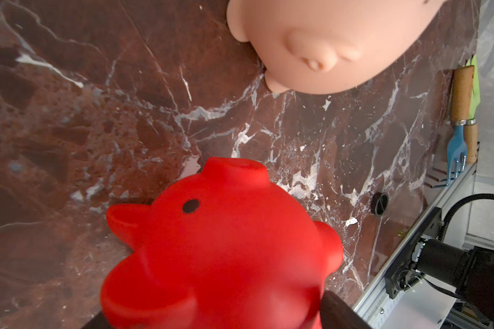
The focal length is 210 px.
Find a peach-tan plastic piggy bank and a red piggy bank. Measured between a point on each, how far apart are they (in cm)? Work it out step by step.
Peach-tan plastic piggy bank: pixel (324, 44), depth ≈ 9.6 cm
Red piggy bank: pixel (215, 291), depth ≈ 7.0 cm
Offset across the image ≈ 10.6 cm
Depth offset = 9.6 - 7.0 = 2.6 cm
Total distance = √(offset across the image² + depth offset²) = √(10.6² + 2.6²) = 10.9 cm
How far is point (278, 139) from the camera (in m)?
0.191
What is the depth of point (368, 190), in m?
0.291
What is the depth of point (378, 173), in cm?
29.5
